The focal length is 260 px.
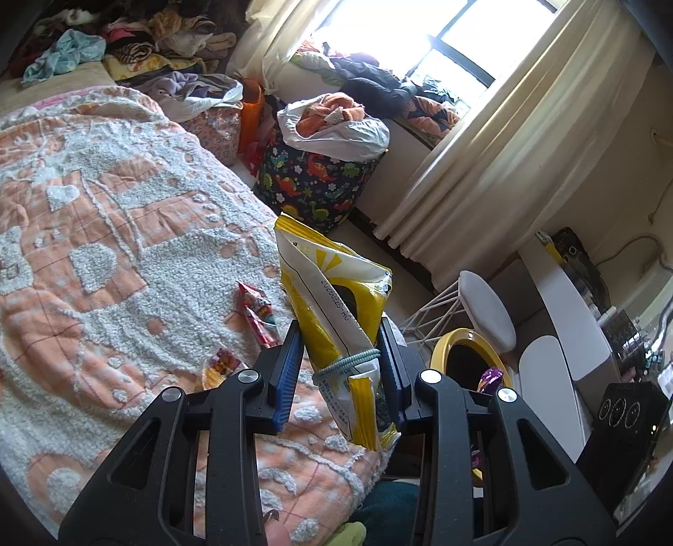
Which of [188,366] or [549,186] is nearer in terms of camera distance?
[188,366]

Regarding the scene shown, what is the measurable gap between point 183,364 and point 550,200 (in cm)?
145.7

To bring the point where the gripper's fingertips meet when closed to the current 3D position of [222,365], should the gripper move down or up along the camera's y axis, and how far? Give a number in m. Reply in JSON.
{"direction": "down", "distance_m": 0.044}

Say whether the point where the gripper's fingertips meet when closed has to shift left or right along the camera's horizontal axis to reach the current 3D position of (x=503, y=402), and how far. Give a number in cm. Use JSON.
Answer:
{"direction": "right", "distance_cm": 4.9}

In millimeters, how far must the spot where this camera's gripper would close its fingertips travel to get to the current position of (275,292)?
160

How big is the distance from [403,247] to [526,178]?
0.762m

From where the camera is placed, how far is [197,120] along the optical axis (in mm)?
885

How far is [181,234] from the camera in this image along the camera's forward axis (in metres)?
0.235

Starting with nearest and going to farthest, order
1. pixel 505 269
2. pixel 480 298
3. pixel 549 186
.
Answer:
pixel 480 298 < pixel 549 186 < pixel 505 269

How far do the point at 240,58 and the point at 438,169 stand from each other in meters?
1.318

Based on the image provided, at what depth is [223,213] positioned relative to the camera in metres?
0.284

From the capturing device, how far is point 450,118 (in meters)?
1.094

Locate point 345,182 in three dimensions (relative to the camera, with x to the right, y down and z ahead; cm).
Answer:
(3.9, -35.6, 105.3)

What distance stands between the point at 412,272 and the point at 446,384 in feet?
4.897

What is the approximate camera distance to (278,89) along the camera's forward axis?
1.326 metres

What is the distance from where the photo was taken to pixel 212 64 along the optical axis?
3.526 feet

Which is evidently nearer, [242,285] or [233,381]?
[233,381]

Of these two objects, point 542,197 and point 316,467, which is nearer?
point 316,467

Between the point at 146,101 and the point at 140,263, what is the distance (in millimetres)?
460

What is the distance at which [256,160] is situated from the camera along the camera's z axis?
1338 millimetres

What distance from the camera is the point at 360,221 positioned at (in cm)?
148.7

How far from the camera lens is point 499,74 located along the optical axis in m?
1.250

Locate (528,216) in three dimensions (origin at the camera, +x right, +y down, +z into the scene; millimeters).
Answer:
(953, -251, 1005)

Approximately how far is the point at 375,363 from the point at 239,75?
66.30 inches

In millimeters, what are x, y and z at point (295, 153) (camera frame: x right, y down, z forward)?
(-172, -473, 994)

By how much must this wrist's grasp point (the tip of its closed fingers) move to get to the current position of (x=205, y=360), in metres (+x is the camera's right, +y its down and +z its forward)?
(-0.104, 0.040, 0.048)

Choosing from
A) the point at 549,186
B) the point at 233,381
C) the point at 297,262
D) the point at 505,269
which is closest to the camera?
the point at 233,381
